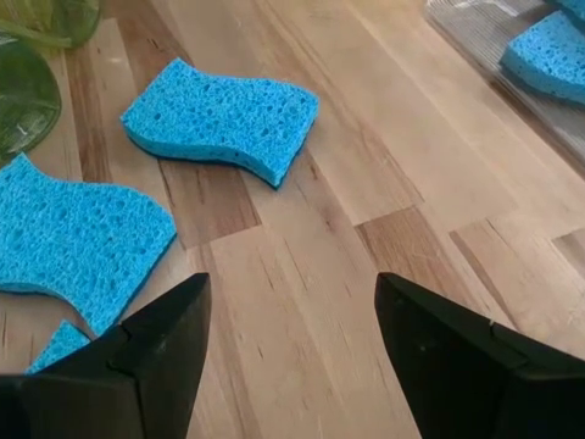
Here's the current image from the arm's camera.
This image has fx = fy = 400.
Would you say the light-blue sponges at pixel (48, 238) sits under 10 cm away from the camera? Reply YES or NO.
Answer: NO
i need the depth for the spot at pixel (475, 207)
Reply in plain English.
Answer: The depth is 22.2 cm.
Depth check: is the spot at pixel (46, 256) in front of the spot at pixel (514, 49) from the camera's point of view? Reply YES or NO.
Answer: YES
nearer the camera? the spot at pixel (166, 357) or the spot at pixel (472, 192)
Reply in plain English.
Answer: The spot at pixel (166, 357) is closer.
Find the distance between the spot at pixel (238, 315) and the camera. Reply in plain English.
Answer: Approximately 18.4 cm.
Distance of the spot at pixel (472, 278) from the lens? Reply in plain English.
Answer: About 20.0 cm from the camera.
